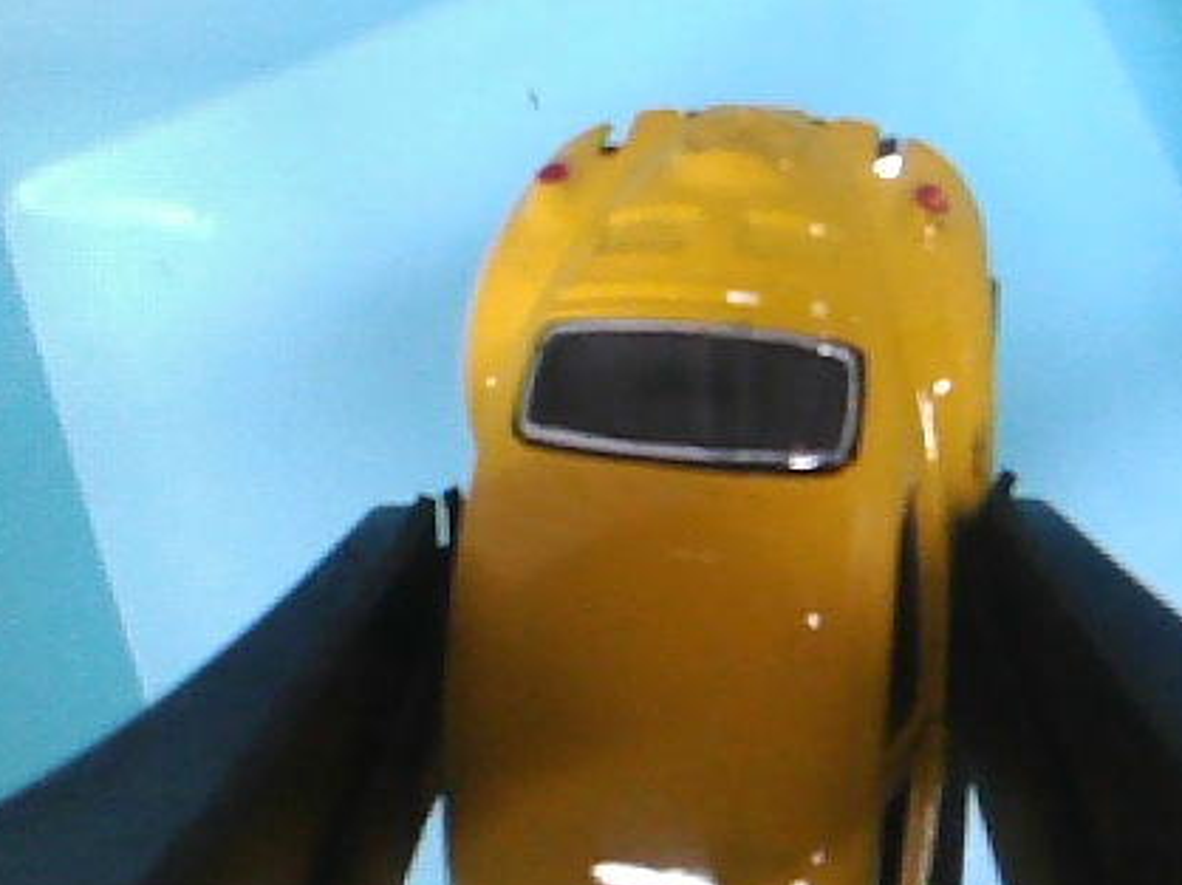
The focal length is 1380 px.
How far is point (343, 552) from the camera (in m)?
0.110
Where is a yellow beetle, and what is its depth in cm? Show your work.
Location: (733, 371)
Edges: (461, 551), (947, 583)
Size in the image = sqrt((947 - 461)^2 + (583 - 551)^2) = 487 px
Physical size: about 4.0 cm
Distance = focal length * physical size / size in the image = 1380 * 4.0 / 487 = 11.3 cm
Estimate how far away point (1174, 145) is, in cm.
24.8
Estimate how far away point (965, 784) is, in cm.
12.3
